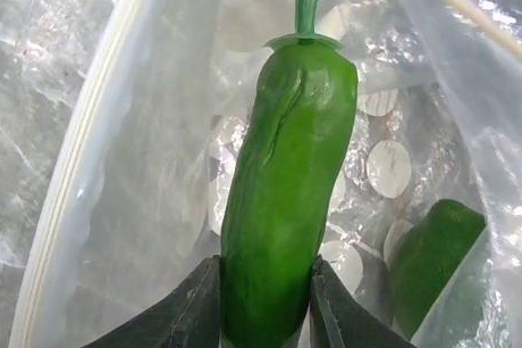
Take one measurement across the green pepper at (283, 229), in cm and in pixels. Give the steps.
Physical span ≈ 2.8 cm
Endpoints: (222, 223), (323, 233)
Span in pixels = √((323 − 222)² + (233 − 223)²) = 101 px
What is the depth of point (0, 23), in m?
0.203
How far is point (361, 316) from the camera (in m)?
0.098
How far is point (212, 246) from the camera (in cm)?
23.1
